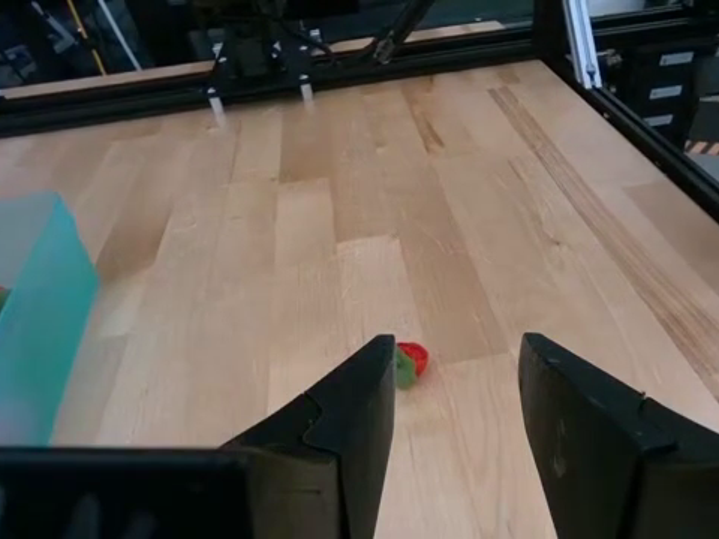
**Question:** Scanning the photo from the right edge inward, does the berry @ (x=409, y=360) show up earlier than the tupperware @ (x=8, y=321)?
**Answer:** yes

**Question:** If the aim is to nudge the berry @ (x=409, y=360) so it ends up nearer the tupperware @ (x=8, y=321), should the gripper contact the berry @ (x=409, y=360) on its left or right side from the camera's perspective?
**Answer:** right

